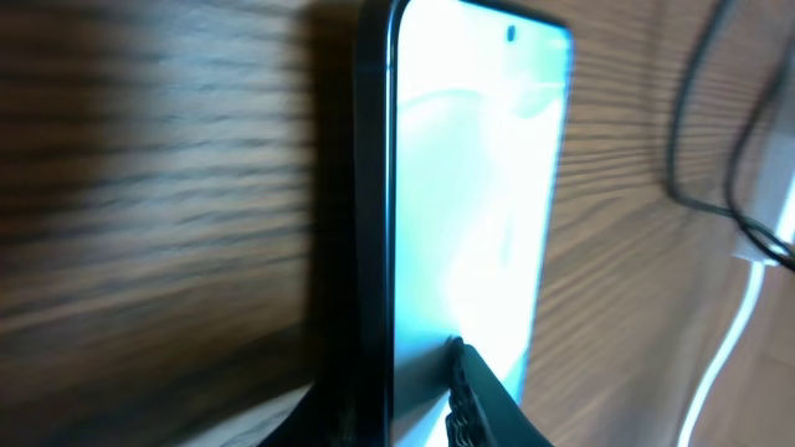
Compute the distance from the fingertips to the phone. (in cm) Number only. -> 6.9
